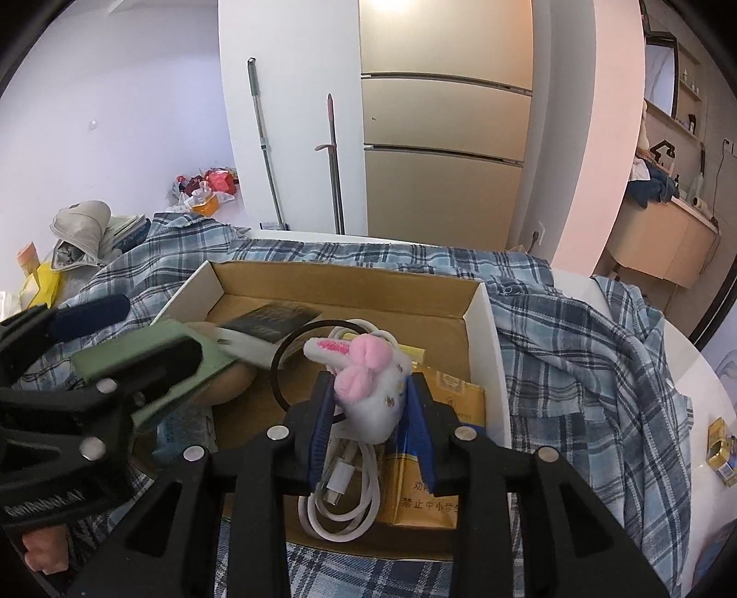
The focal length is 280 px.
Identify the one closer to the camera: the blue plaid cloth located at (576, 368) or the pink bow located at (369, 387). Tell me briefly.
the pink bow
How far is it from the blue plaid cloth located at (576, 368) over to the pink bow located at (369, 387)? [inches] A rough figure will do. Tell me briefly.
Approximately 7 in.
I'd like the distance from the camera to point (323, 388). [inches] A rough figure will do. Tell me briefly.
Depth: 4 in.
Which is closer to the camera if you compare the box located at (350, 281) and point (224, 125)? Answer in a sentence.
Pretty sure it's the box located at (350, 281).
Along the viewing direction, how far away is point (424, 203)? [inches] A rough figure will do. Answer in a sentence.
It's roughly 35 in from the lens.
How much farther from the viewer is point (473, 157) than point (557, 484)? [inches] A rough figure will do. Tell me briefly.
28 in more distance.
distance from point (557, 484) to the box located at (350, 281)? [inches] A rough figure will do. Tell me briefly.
~8 in
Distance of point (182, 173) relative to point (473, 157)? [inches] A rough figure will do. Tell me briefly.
Around 111 in.
